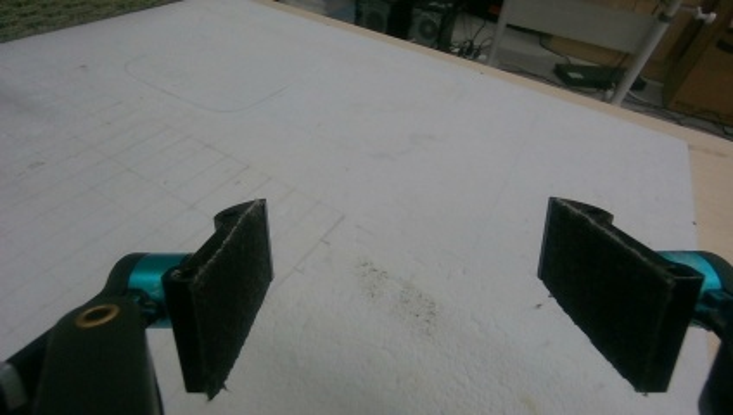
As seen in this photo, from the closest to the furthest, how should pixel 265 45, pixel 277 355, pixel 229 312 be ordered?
pixel 229 312, pixel 277 355, pixel 265 45

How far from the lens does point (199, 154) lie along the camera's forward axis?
0.847 ft

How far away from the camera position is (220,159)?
25.6cm

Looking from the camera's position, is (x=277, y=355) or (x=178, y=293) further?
(x=277, y=355)

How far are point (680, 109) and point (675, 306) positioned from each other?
2388 millimetres

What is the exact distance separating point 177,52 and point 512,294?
1.227ft

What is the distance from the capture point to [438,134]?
0.999 ft

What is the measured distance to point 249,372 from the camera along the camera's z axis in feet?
0.52

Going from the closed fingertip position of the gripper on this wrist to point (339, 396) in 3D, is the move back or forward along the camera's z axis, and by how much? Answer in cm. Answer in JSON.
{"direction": "forward", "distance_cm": 4.1}

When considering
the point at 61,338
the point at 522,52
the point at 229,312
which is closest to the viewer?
the point at 61,338

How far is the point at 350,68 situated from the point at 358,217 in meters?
0.21

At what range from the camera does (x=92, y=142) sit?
0.847 feet

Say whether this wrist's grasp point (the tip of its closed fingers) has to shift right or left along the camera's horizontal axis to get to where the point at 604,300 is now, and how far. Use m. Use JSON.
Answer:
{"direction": "right", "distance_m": 0.041}

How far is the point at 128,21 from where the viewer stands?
0.42 m

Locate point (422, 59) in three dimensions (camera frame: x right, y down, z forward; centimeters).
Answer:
(6.2, -16.1, 41.1)

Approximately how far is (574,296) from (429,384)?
3.68 inches

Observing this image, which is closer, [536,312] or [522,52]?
[536,312]

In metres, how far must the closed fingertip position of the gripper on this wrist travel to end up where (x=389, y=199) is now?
0.13

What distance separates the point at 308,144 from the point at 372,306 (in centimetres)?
14.1

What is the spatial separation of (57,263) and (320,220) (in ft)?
0.44

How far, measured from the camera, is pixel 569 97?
406 mm

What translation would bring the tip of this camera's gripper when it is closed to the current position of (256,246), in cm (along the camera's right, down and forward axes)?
(-3.6, 0.3, -1.9)

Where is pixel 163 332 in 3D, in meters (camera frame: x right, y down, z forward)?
(-0.090, 0.056, 0.166)

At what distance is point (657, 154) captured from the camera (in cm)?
31.1

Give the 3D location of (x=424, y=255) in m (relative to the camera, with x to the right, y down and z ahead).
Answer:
(0.033, 0.027, 0.212)

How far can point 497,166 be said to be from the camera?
27.9 cm

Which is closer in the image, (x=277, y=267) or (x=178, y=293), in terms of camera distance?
(x=178, y=293)
